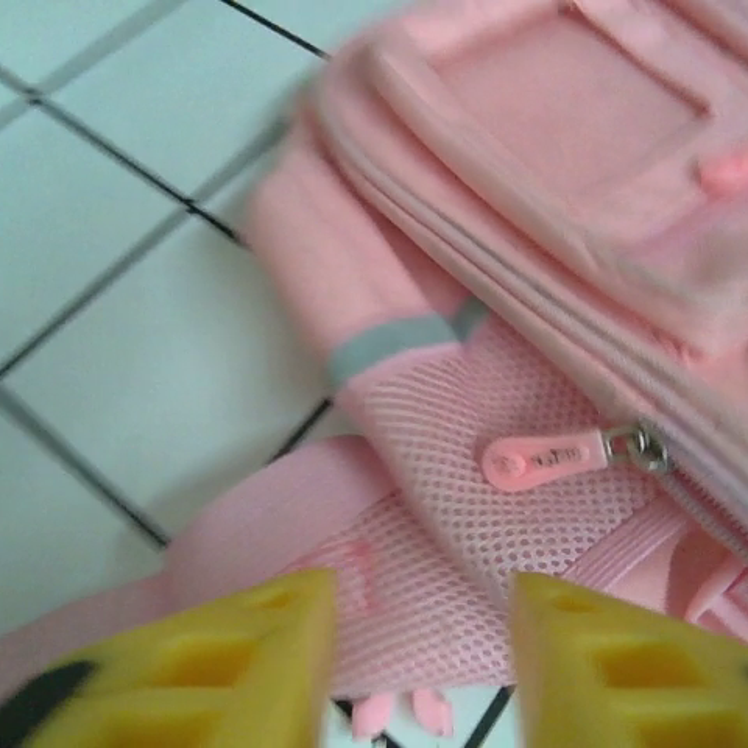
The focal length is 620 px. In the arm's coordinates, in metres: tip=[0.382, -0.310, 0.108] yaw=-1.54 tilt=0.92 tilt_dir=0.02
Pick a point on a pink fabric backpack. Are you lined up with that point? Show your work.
Pink fabric backpack: pixel (586, 245)
Where the gripper would land if it went straight down: (413, 633)
Error right in the image ≈ 0.048 m
Error up in the image ≈ 0.098 m
Image right, in the arm's axes = (cos(yaw), sin(yaw)) = (cos(-1.54), sin(-1.54)) = (0.031, -1.000)
Image up, in the arm's axes = (-sin(yaw), cos(yaw)) = (1.000, 0.031)
Move = error right · image right + error up · image up = 0.048 · (0.031, -1.000) + 0.098 · (1.000, 0.031) = (0.099, -0.045) m
Target = tip + move = (0.382, -0.310) + (0.099, -0.045) = (0.481, -0.355) m
Length of the move = √(0.099² + (-0.045)²) = 0.109 m
Lined up (within 0.02 m)? 0.109 ≥ 0.02, so no
